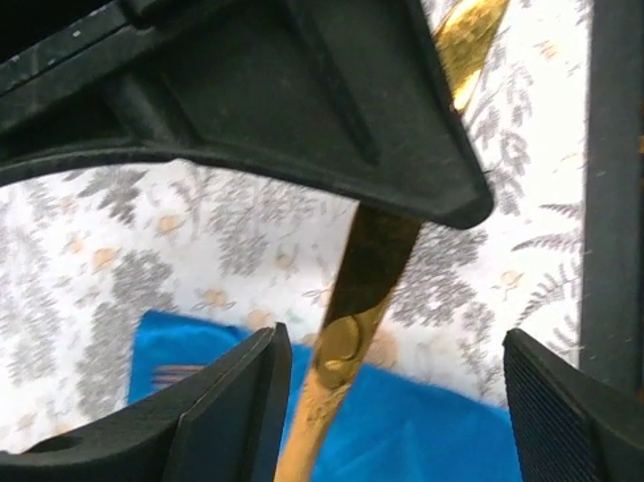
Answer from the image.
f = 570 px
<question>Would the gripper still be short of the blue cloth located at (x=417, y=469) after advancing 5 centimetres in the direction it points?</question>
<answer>Nope</answer>
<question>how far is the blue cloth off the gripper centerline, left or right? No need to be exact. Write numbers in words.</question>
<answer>One centimetre right</answer>
